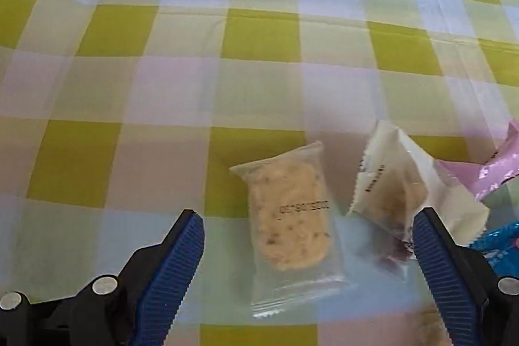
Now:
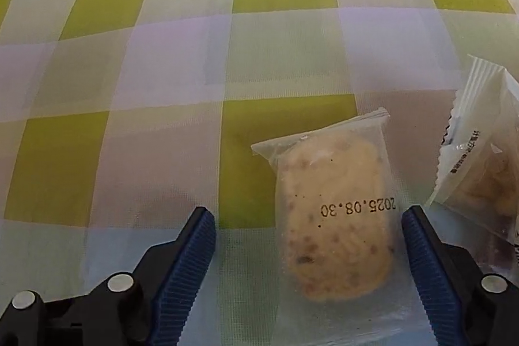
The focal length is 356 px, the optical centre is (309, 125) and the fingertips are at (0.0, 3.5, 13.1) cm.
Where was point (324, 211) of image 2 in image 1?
[282, 210]
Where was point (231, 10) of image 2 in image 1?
[220, 55]
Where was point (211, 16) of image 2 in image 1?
[204, 58]
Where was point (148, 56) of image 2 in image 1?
[153, 84]
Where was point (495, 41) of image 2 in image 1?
[420, 98]
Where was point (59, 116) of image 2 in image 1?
[76, 121]
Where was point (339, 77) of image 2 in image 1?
[296, 117]
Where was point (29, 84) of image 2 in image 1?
[47, 90]
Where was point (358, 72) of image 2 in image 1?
[310, 115]
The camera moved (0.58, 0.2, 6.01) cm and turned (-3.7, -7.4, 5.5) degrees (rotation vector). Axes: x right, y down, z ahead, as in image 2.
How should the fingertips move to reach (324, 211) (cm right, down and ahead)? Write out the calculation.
Match in image 1: (282, 210)
Lens distortion: small
Without the rotation = (282, 210) rotated by (3.7, 7.4, -5.5) degrees = (335, 186)
Shift in y = 186 - 211 = -25 px
Pixels from centre = 186 - 125 = 61 px
Depth = (focal length * move down - pixels from centre * move ahead) / shift = (356 * 0.2 - 61 * 6.01) / (-25) = (71.2 - 366.61) / (-25) = -295.41 / (-25) = 11.8 cm
Right of the camera = (x - centre x) * depth / focal length = (324 - 309) * 11.8 / 356 = 0.5 cm
Down from the camera = (y - centre y) * depth / focal length = (211 - 125) * 11.8 / 356 = 2.9 cm
Offset = (right, down, depth) - fingertips = (0.5, 2.9, 11.8) - (0.0, 3.5, 13.1) = (0.5, -0.6, -1.3) cm
Would the fingertips close on that exact spot? yes
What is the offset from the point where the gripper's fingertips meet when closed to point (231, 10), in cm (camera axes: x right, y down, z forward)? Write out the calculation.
Match in image 1: (220, 55)
Lens distortion: too large to triangulate
Depth ~ 18.0 cm
Right of the camera ~ -4.1 cm
Down from the camera ~ -6.1 cm
Offset = (right, down, depth) - fingertips = (-4.1, -6.1, 18.0) - (0.0, 3.5, 13.1) = (-4.1, -9.6, 4.9) cm
Would the fingertips close on that exact spot? no
